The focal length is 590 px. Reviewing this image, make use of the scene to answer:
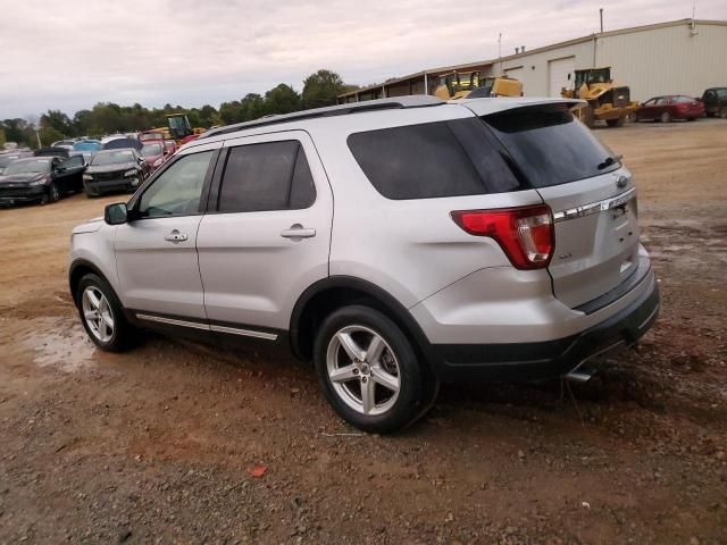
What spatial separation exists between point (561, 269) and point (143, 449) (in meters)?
2.63

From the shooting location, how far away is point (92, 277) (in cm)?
511

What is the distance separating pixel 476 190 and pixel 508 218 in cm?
22

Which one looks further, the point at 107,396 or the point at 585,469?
the point at 107,396

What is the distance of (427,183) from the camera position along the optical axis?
300 cm

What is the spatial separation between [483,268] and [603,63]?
38.5m

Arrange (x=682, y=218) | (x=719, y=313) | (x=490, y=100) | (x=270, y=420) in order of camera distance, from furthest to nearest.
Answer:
(x=682, y=218) → (x=719, y=313) → (x=270, y=420) → (x=490, y=100)

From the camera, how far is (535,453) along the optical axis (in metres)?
3.17

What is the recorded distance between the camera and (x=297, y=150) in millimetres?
3613

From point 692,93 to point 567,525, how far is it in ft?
133

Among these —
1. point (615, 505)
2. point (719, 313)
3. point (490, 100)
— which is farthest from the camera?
point (719, 313)

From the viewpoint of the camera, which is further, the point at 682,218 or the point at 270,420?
the point at 682,218

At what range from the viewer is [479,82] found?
29547 mm

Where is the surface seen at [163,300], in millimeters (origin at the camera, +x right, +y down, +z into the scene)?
(-1501, 208, 4449)

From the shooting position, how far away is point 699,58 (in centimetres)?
3594

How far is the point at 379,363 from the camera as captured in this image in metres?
3.35

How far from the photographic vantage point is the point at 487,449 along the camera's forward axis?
327cm

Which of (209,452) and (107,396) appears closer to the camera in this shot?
(209,452)

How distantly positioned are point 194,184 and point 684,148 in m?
18.2

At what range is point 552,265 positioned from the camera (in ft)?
9.11

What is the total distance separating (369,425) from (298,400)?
782mm

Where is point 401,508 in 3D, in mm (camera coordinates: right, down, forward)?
(183, 1131, 2852)

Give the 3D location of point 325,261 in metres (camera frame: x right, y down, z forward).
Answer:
(-0.21, -0.06, 3.31)
